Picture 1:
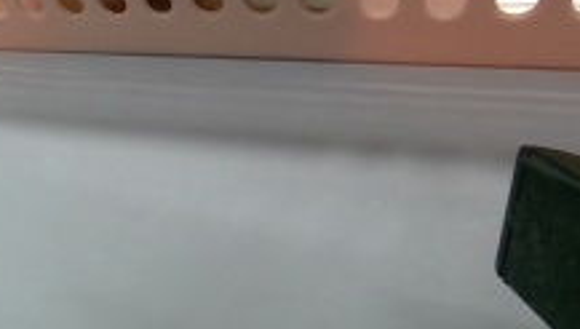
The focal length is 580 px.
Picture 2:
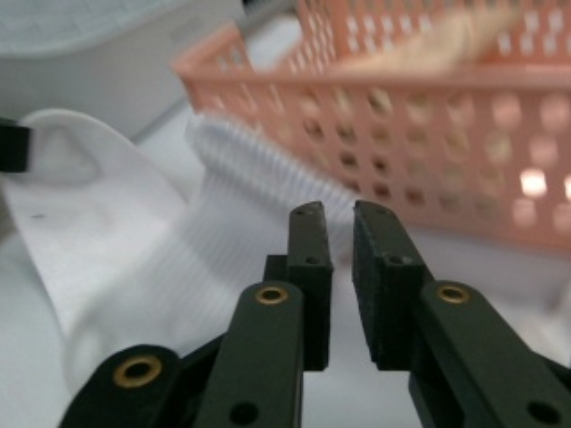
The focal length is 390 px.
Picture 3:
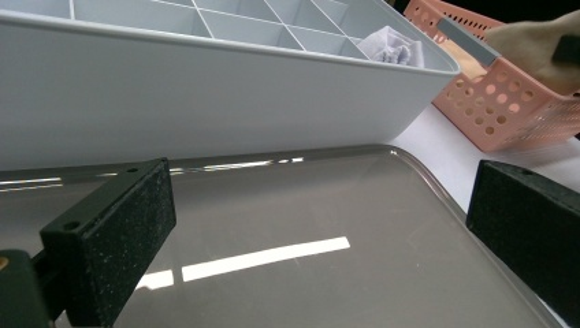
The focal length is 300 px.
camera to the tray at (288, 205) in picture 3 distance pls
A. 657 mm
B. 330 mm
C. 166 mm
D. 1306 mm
C.

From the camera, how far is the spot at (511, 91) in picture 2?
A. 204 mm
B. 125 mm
B.

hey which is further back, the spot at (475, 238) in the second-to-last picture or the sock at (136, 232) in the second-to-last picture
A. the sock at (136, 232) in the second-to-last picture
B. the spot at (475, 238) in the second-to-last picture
A.

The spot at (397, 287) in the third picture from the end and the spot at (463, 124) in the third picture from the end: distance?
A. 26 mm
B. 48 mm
B.

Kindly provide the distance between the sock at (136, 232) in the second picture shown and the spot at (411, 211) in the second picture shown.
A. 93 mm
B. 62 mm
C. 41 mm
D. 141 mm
D.

